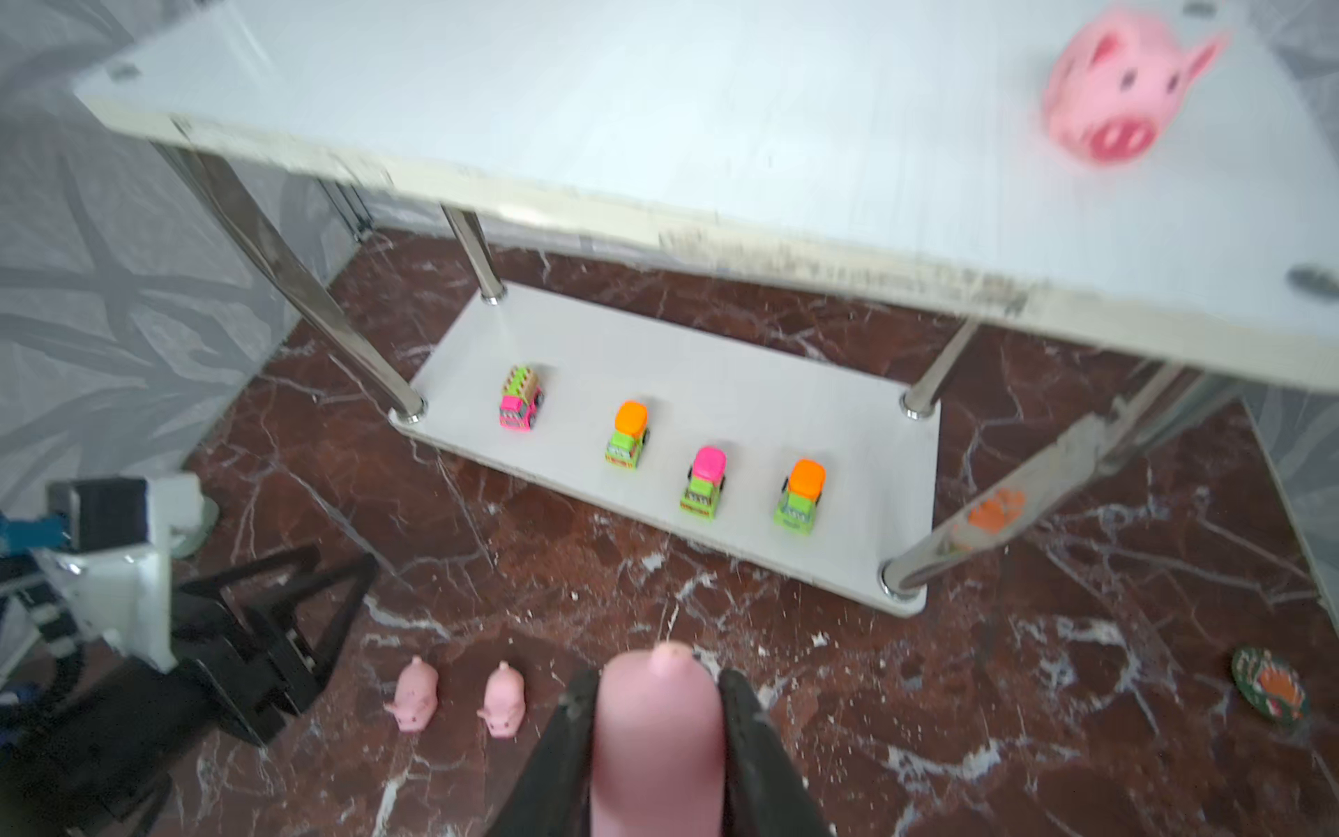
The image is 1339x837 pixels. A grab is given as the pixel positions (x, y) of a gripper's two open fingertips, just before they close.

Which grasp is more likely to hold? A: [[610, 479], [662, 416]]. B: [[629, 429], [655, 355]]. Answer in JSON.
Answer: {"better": "A", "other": "finger_hits_object"}

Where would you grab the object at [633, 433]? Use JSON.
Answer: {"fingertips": [[607, 434], [654, 451]]}

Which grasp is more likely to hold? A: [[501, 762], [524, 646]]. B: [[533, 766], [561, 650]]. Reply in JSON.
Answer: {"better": "A", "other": "misses"}

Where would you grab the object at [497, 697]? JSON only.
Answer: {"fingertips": [[480, 695], [539, 707]]}

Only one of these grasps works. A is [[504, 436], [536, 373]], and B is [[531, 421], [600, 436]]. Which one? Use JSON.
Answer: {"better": "A", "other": "finger_hits_object"}

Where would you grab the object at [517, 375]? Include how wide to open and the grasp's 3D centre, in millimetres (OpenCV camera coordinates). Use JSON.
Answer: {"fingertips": [[494, 393], [561, 406]], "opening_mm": 69, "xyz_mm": [-120, -20, 458]}

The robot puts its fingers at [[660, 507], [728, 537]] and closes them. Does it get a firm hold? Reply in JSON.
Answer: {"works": false, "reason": "slips"}

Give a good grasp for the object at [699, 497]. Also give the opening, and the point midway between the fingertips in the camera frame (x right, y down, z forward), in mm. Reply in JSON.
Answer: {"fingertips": [[679, 478], [732, 497]], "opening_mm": 48, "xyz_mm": [46, 52, 402]}

